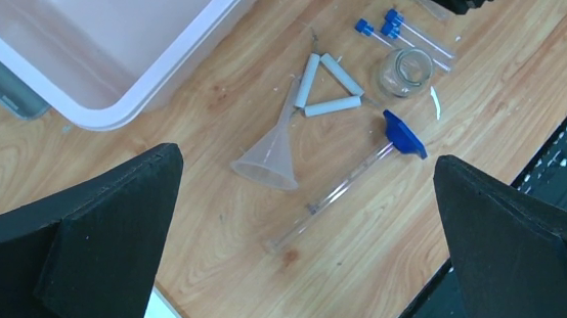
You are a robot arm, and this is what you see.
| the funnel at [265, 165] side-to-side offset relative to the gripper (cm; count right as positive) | -3.9 |
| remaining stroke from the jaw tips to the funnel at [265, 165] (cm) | 12.8 |
